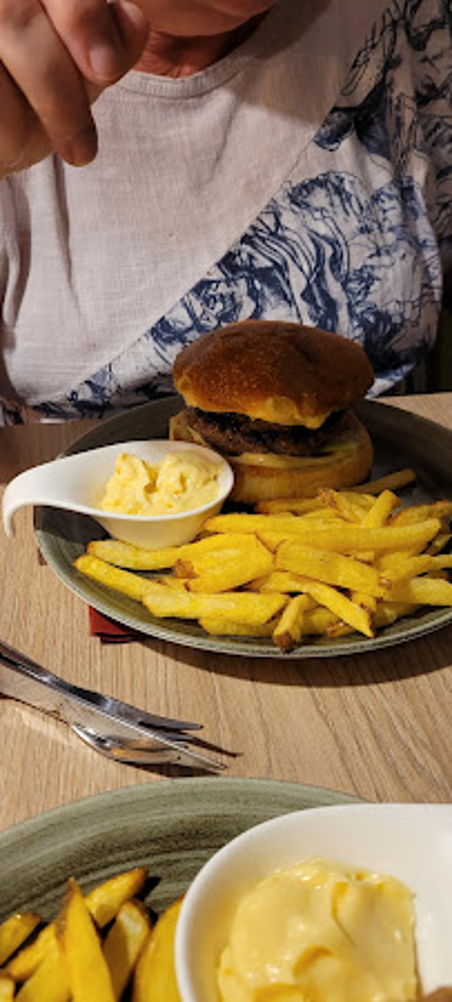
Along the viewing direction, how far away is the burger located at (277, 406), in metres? 0.791m.
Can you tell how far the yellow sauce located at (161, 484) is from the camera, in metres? 0.761m.
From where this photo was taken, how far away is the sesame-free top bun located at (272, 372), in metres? 0.797m.
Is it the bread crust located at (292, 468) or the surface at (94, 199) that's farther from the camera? The surface at (94, 199).
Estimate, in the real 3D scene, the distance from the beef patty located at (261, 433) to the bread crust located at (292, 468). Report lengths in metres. 0.027m.
